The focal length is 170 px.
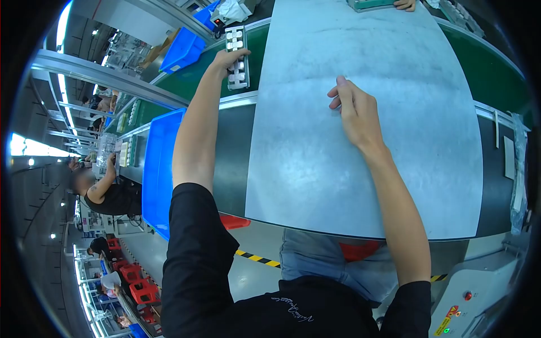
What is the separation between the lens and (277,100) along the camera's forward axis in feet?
1.223

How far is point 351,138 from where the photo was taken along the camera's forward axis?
0.818 feet

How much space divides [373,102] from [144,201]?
32.36 inches

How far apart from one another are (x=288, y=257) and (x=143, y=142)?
1.020 metres

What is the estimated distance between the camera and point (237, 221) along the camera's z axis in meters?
1.278

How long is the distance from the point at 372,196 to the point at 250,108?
37.3 centimetres

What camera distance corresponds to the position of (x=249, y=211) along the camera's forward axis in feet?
1.254

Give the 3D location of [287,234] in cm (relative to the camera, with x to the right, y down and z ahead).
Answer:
(3.7, 21.2, 53.9)

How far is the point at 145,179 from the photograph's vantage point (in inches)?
22.29

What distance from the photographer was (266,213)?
36.3 centimetres

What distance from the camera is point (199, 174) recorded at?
0.240 metres

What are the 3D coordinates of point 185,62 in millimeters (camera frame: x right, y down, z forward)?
(-414, -492, 600)

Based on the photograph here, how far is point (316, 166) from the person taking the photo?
326 millimetres

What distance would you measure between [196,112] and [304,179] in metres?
0.238

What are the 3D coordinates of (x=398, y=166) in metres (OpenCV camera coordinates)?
(0.225, -0.005, 0.258)

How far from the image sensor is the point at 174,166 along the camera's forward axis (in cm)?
23.5

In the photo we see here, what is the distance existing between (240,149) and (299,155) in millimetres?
179

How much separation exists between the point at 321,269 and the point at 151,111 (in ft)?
5.210
